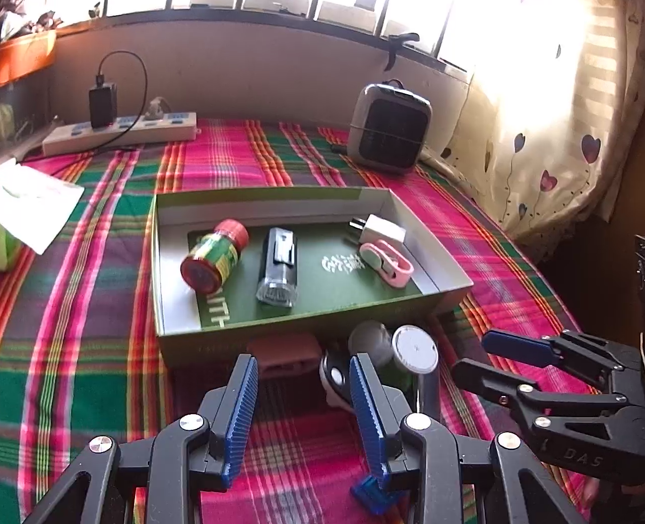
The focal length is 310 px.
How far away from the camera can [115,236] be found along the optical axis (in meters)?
0.229

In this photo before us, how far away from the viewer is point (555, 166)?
1.733 feet

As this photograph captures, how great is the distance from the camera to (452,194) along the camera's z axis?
49.7cm

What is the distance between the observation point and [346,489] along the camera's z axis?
0.442 feet

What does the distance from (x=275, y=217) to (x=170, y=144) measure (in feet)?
0.785

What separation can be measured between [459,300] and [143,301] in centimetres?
25.4

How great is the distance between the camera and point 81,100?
16.84 inches

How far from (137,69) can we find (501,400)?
710mm

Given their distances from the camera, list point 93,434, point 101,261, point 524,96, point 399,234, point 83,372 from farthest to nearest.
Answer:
1. point 524,96
2. point 399,234
3. point 101,261
4. point 83,372
5. point 93,434

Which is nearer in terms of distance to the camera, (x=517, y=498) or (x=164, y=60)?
(x=517, y=498)

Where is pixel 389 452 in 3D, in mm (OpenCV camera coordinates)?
(18, 49, 69)

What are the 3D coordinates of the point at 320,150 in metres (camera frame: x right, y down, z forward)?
(-0.001, -0.182, 0.487)

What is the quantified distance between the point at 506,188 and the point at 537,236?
151 millimetres

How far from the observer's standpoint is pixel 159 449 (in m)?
0.059

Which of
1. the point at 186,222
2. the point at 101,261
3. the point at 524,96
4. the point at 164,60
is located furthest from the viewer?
the point at 524,96

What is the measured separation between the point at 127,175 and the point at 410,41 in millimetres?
614

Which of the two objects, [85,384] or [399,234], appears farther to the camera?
[399,234]

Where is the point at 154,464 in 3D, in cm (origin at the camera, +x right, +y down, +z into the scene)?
(-3.9, 4.7, 5.3)

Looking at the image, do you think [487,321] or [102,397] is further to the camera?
[487,321]

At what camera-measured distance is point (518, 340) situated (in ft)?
0.585

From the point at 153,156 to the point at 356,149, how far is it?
0.292 meters

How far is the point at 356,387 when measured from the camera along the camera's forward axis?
104mm

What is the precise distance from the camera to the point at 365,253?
0.278 m
